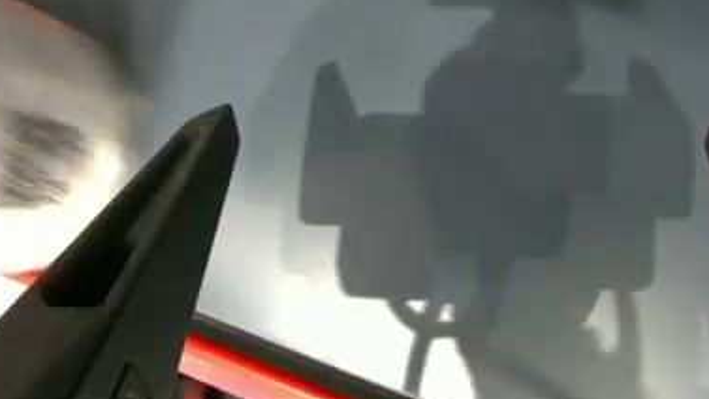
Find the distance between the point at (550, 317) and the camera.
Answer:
18.8 cm
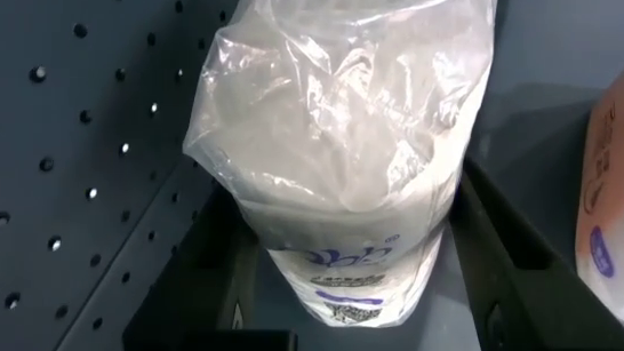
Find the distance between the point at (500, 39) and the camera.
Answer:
28.2 cm
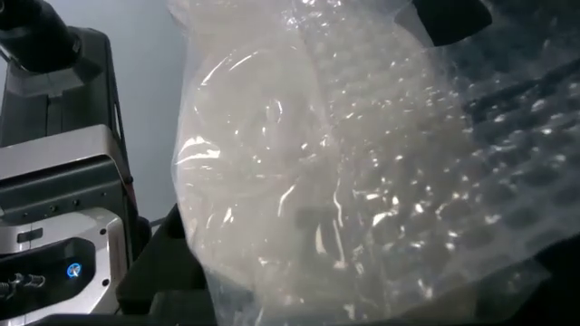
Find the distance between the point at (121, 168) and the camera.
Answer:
39.1 cm
